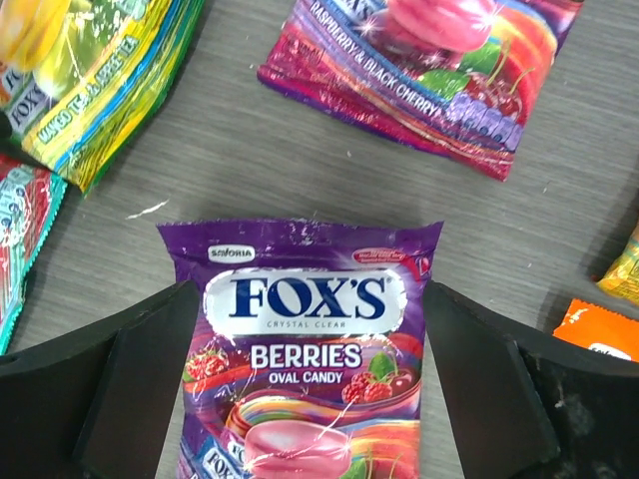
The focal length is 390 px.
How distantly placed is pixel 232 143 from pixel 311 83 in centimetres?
5.2

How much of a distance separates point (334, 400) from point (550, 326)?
123mm

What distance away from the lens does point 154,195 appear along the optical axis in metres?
0.212

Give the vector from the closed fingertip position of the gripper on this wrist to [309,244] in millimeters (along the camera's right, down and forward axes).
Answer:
(0, -17, 40)

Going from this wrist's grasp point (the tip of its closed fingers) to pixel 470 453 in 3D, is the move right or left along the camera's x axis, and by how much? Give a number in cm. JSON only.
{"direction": "right", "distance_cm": 4.5}

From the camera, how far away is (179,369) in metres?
0.131

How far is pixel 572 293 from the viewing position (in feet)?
0.683

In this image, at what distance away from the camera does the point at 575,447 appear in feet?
0.215

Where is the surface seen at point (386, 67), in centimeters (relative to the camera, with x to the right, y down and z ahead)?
(3.4, -8.3, 18.2)

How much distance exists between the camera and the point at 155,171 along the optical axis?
21.1 centimetres

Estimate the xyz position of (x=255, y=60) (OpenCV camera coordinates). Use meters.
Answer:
(-0.031, -0.097, 0.206)

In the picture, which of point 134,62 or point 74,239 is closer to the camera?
point 134,62

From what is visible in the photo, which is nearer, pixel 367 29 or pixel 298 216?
pixel 367 29

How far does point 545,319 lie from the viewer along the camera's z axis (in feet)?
0.687

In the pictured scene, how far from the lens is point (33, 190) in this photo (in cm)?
19.8

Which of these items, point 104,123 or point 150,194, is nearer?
point 104,123

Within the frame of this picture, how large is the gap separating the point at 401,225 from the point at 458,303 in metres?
0.097

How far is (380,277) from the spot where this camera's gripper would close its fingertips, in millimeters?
53

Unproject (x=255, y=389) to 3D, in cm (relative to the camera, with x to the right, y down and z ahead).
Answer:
(-2.8, 7.0, 18.7)

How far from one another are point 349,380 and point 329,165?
11.0 centimetres

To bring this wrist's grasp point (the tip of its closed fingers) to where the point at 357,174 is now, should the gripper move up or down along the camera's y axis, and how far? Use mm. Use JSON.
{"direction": "up", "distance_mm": 55}

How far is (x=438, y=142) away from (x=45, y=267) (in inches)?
8.70

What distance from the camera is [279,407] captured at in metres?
0.188

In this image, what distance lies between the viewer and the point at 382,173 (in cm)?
20.8

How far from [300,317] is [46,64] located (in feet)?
0.543
